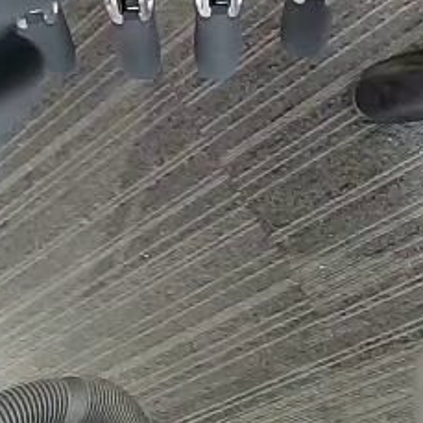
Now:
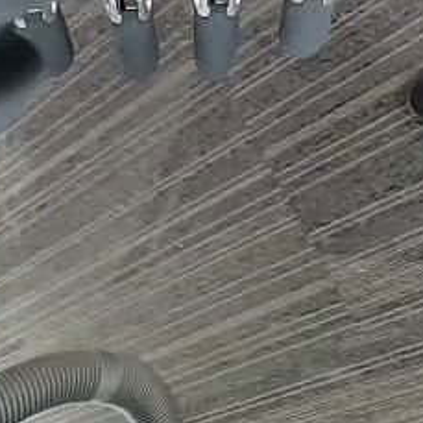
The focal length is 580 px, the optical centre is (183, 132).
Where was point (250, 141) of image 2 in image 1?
[206, 148]
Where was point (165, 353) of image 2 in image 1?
[140, 362]
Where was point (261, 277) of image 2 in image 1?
[227, 281]
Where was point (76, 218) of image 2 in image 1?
[41, 236]
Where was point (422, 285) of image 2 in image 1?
[380, 278]
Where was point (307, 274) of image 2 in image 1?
[272, 274]
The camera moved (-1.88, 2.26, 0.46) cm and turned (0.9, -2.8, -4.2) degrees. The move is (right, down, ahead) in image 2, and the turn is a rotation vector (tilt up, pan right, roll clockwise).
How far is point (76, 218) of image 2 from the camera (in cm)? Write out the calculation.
Match in image 1: (41, 236)
Lens distortion: small
Corrected for the turn = (41, 236) rotated by (-0.9, 2.8, 4.2) degrees = (63, 235)
Shift in y = 235 - 218 = 17 px
Pixels from centre = 235 - 132 = 103 px
Depth = (focal length * move down - pixels from centre * move ahead) / shift = (580 * 2.26 - 103 * 0.46) / 17 = (1310.8 - 47.38) / 17 = 1263.42 / 17 = 74.3 cm
